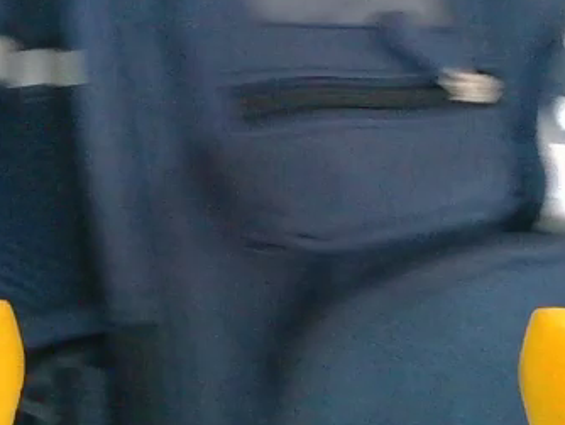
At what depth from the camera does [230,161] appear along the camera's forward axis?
178mm

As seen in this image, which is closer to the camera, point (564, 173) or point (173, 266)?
point (173, 266)

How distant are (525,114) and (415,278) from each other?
0.087 metres

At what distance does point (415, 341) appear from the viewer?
18.8cm

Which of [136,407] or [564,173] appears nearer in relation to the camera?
[136,407]

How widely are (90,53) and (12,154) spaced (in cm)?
3.4

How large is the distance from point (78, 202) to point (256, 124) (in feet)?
0.173

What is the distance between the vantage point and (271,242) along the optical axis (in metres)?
0.185

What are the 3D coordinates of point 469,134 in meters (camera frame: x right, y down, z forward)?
(0.064, -0.027, 0.226)

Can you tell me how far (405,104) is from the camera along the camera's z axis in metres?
0.212

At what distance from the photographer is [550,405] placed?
0.091 meters

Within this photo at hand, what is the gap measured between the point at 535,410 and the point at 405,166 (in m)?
0.120

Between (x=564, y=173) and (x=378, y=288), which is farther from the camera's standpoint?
(x=564, y=173)

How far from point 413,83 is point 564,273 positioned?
8.0cm

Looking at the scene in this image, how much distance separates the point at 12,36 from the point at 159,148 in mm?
50

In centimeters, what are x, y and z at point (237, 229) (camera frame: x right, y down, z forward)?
(-1.2, 0.4, 17.9)

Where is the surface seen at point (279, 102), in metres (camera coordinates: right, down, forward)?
(-0.001, -0.031, 0.184)

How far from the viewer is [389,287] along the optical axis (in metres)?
0.189

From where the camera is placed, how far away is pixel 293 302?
0.185m

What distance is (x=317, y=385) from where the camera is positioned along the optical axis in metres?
0.176

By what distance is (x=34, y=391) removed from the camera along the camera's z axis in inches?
6.84
